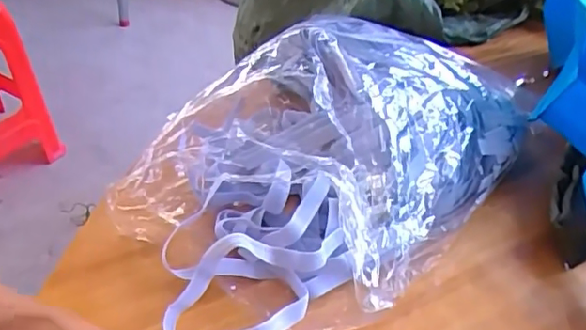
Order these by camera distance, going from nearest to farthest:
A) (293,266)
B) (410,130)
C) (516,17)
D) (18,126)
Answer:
(293,266) → (410,130) → (516,17) → (18,126)

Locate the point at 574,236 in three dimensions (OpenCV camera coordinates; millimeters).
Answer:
(214, 54, 439)

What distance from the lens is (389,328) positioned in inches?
14.91

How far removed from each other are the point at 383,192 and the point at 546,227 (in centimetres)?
17.8

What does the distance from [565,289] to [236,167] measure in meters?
0.252

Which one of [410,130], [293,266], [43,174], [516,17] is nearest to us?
[293,266]

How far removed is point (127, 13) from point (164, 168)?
83.46 inches

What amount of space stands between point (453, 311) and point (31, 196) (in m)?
1.337

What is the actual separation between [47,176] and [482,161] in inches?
69.70

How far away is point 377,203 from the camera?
0.353m

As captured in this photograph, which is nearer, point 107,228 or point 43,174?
point 107,228

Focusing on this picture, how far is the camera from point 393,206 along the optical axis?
1.145 feet

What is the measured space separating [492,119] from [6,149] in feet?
4.338

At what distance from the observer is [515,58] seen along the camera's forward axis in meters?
0.686

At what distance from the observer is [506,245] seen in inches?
17.37

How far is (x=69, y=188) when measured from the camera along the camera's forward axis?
1931 millimetres

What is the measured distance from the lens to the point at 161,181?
45.7 centimetres

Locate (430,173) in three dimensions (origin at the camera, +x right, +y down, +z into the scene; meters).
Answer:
(0.097, 0.005, 0.401)

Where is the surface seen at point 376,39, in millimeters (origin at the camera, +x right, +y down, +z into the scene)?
(77, -117, 515)

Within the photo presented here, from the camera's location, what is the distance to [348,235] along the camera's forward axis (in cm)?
32.8

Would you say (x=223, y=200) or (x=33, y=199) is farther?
(x=33, y=199)

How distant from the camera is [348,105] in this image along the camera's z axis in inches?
17.51

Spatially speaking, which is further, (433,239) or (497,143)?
(497,143)
